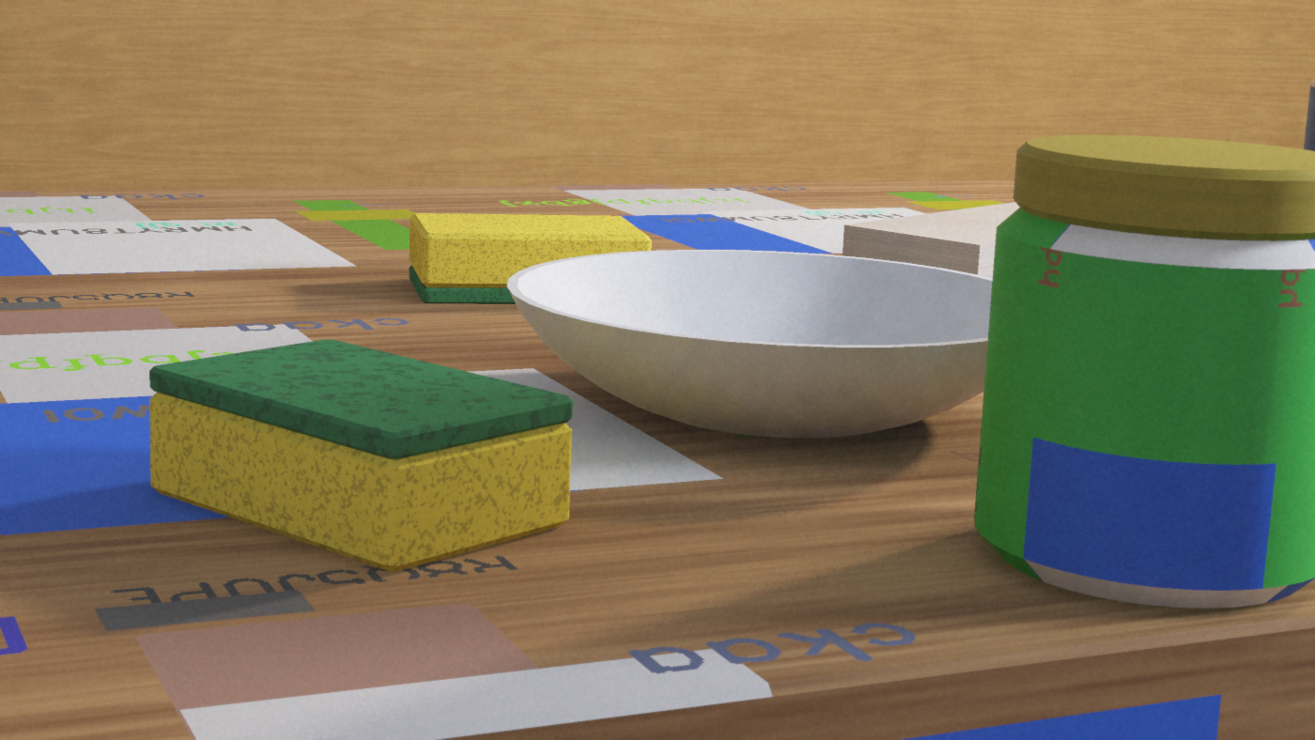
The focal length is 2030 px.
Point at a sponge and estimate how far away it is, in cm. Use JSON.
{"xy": [362, 450], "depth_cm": 44.1}
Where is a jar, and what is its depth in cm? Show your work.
Pixel: (1153, 371)
Endpoints: (1144, 136), (1144, 604)
Apparent span = 604 - 136 = 468 px
Real span ≈ 10.8 cm
Depth = focal length * real span / apparent span = 2030 * 10.8 / 468 = 46.8 cm
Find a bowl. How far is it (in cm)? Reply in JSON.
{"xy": [765, 312], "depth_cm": 67.4}
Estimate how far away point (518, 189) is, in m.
1.113
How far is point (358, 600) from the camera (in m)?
0.423
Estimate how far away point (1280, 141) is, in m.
3.750
